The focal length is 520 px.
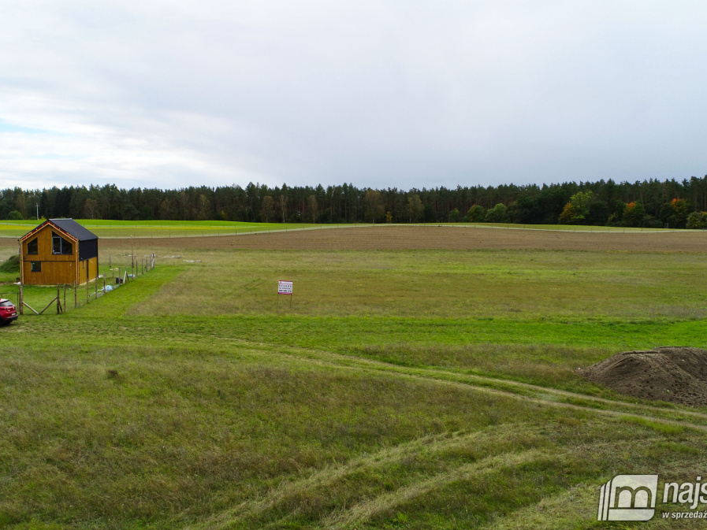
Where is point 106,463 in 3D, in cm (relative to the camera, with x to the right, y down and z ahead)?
(-539, 433, 1094)

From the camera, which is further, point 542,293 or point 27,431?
point 542,293

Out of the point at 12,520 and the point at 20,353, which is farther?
the point at 20,353

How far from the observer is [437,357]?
19682 millimetres

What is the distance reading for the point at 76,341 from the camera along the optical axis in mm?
21195

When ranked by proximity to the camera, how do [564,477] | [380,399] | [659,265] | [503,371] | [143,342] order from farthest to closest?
[659,265]
[143,342]
[503,371]
[380,399]
[564,477]

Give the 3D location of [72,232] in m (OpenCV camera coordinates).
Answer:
(-21.28, -2.44, 37.89)

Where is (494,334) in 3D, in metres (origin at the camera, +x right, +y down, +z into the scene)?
(6.38, 3.17, 24.24)

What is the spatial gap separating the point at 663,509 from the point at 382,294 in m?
26.5

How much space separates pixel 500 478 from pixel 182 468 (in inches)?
258

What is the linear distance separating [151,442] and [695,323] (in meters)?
26.9

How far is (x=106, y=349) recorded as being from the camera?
19.7 m

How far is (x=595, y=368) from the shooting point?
18041 millimetres

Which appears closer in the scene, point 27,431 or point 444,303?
point 27,431

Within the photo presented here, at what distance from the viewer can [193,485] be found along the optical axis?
10181 mm

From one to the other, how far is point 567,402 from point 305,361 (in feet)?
28.5

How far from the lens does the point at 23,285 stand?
37.2 m

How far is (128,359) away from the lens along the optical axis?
59.7 feet

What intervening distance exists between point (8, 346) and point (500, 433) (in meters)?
18.7

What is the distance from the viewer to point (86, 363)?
17.5m

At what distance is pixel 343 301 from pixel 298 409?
19.1m

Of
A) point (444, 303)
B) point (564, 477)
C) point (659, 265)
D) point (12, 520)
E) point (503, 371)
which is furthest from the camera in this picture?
point (659, 265)

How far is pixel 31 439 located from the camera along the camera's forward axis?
38.9ft
